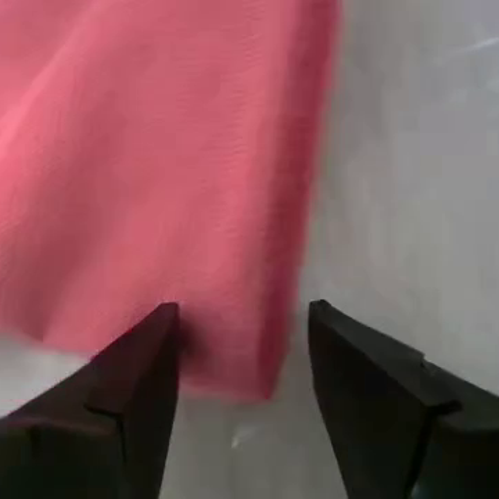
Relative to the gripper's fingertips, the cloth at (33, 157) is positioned 2 inches to the left, 1 inch up and 1 inch forward.
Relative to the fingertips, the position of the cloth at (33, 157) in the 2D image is higher.
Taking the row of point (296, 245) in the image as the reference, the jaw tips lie below it.
